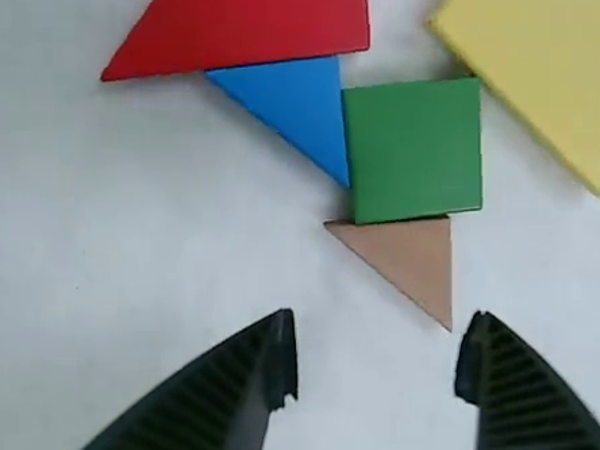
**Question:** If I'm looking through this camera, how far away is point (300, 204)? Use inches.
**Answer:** It's about 6.5 in away.

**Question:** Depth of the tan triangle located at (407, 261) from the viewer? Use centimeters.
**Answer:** About 16.3 cm from the camera.

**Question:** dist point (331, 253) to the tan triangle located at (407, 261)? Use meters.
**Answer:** Looks like 0.021 m.

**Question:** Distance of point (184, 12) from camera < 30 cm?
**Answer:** Yes.

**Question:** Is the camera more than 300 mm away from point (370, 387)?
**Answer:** No.

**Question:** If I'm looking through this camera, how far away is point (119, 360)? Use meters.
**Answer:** Maybe 0.182 m.

